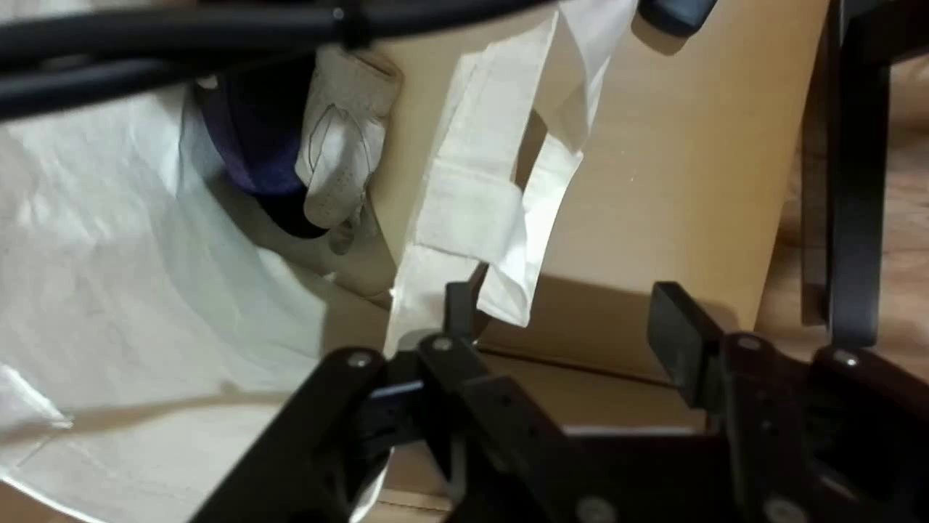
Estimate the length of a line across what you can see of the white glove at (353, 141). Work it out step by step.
Real span ≈ 5.6 cm
Edges: (302, 130), (383, 148)
Span in pixels = √((383 - 302)² + (148 - 130)²) = 83 px
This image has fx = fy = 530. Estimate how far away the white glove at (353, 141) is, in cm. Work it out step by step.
Distance = focal length · real span / span in pixels = 530 · 5.6 / 83 = 35.8 cm
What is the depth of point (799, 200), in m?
0.463
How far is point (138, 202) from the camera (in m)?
0.305
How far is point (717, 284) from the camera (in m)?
0.469
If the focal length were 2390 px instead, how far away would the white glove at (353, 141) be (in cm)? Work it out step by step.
Distance = focal length · real span / span in pixels = 2390 · 5.6 / 83 = 161.3 cm
